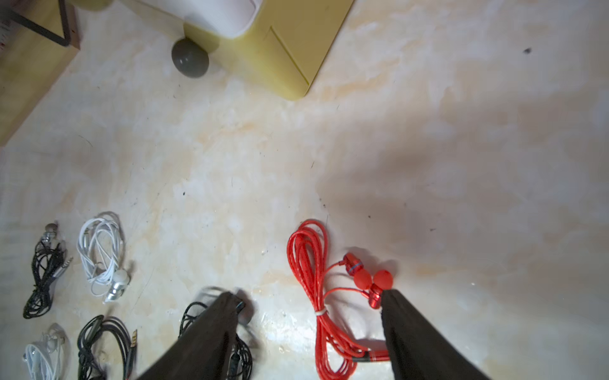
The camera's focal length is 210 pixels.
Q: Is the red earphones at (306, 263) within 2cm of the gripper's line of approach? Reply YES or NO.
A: NO
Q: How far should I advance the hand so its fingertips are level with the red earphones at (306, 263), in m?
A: 0.06m
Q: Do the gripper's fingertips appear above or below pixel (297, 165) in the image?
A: below
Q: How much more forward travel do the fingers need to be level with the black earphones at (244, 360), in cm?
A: 3cm
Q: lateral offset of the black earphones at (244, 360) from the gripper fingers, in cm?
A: 5cm left
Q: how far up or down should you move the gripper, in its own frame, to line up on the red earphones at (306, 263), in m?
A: 0.03m down
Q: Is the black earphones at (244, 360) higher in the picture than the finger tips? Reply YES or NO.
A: NO
